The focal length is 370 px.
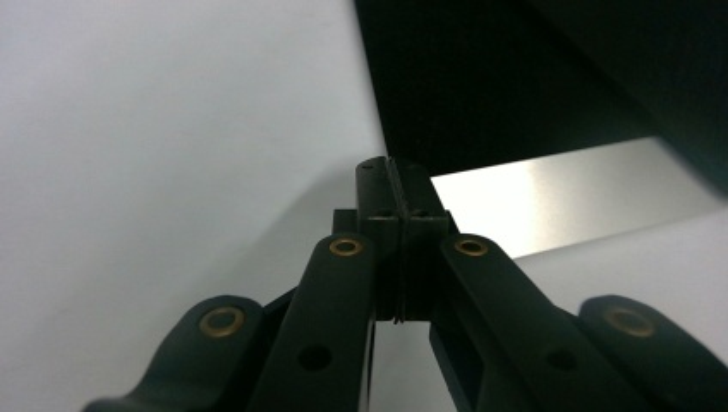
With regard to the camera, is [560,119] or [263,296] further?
[560,119]

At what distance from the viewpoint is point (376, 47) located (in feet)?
0.385

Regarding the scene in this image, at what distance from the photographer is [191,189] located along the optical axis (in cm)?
10.2

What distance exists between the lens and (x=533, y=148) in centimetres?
12.2

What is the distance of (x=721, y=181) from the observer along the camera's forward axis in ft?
0.441

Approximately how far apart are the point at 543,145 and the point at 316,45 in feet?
0.263

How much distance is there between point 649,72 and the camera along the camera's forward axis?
5.31 inches

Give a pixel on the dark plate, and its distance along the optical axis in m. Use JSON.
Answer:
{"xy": [515, 84], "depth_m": 0.124}

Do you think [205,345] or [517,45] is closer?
[205,345]

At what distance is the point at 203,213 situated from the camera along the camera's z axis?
10.2 centimetres

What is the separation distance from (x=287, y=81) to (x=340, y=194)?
0.038m

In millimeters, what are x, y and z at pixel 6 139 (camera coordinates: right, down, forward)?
(-92, -17, 95)

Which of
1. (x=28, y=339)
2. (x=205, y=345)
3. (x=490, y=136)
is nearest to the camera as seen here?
(x=205, y=345)

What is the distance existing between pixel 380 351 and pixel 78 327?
0.255 feet

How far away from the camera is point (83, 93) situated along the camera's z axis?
0.100 metres

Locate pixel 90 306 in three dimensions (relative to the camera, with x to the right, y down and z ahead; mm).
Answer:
(-69, 25, 93)

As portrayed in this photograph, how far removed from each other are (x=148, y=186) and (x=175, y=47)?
0.135ft

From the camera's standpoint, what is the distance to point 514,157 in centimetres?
12.1
